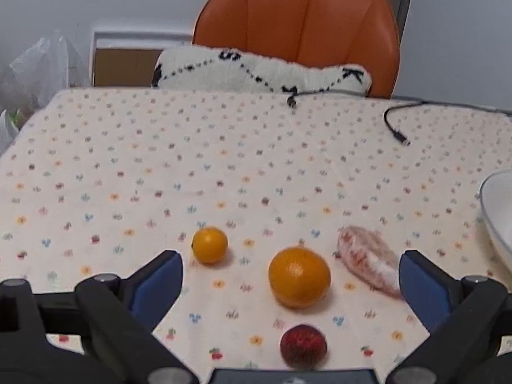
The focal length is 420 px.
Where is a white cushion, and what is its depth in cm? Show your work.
Location: (263, 73)
Opposite edges: (156, 65), (371, 78)
Apparent size = sqrt((371 - 156)^2 + (78 - 65)^2) = 215 px
Actual size ≈ 46.9 cm
Distance from the camera = focal length * actual size / apparent size = 420 * 46.9 / 215 = 91.6 cm
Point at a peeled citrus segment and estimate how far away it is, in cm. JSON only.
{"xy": [367, 260], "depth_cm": 27.3}
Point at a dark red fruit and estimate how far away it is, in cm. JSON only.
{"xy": [304, 346], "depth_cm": 20.6}
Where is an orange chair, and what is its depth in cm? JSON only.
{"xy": [297, 25], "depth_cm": 96.6}
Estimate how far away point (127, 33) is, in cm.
155.4
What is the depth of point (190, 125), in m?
0.45
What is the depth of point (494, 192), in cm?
36.1
